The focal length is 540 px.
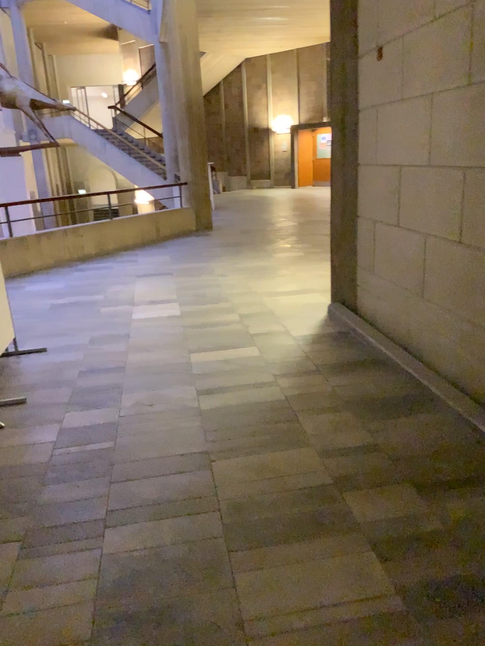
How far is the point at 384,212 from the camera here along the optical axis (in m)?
3.86

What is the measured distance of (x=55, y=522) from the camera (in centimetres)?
213

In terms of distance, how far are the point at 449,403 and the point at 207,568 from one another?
163cm

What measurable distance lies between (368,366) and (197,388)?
3.63ft

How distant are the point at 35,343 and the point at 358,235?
272cm

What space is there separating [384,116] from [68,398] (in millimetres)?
2811

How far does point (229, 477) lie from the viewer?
2373 millimetres

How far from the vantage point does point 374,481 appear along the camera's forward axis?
7.42ft

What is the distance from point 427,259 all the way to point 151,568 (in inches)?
94.1

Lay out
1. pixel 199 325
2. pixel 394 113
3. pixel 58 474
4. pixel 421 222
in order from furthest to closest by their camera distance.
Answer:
pixel 199 325, pixel 394 113, pixel 421 222, pixel 58 474

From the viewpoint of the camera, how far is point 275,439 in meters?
2.66

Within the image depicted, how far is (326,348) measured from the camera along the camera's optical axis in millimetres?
3785

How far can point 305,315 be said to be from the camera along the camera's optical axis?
450 centimetres

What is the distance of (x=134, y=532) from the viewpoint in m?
2.05

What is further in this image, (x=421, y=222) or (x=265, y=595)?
(x=421, y=222)

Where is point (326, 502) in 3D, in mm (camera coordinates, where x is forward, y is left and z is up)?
(2156, -339, -748)

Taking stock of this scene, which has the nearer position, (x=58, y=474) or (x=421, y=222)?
(x=58, y=474)

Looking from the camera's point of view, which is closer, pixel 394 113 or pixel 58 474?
pixel 58 474

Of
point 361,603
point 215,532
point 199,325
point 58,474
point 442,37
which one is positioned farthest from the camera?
point 199,325

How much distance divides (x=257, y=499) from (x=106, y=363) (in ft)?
6.27

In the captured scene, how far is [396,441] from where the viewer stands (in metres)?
2.56

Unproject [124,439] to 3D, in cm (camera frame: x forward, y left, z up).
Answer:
(274, 60, -63)

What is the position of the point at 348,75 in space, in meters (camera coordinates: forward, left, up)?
(4.14, -0.83, 1.85)
